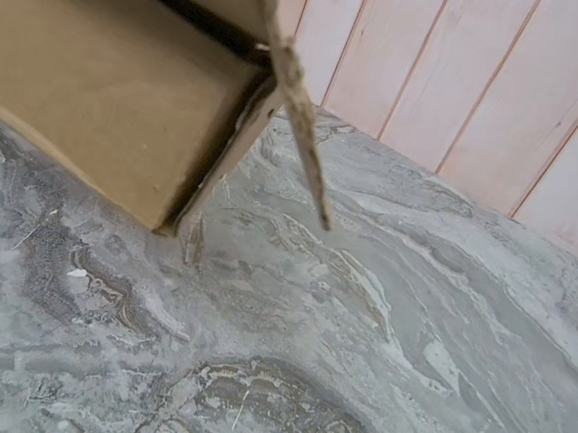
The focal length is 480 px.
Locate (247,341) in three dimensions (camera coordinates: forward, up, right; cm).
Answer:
(32.1, -7.6, -3.1)

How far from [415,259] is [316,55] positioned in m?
0.270

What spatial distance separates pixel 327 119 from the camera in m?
0.577

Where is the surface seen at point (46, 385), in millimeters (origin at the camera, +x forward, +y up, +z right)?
(251, -90, -137)

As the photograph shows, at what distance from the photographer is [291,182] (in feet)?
1.531

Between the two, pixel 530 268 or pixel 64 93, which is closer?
pixel 64 93

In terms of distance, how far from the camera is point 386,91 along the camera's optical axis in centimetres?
56.1

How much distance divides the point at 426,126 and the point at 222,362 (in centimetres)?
35.2

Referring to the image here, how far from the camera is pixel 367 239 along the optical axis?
0.438 m

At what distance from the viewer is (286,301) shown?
0.357 m

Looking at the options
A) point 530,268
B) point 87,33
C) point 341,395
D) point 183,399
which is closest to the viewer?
point 87,33

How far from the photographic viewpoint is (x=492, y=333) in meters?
0.401

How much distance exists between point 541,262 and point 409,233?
0.382ft

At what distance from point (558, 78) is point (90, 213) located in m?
0.414

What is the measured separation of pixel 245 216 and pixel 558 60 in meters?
0.296

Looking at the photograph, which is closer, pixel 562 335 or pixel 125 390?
pixel 125 390

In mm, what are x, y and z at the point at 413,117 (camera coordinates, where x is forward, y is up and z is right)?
(556, 99, 122)

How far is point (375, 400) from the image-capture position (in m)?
0.321

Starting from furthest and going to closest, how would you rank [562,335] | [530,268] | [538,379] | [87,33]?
1. [530,268]
2. [562,335]
3. [538,379]
4. [87,33]

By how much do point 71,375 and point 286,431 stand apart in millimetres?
126

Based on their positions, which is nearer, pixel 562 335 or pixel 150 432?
pixel 150 432

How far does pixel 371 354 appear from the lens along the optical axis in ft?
1.138

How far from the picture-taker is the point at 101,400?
25.7 centimetres
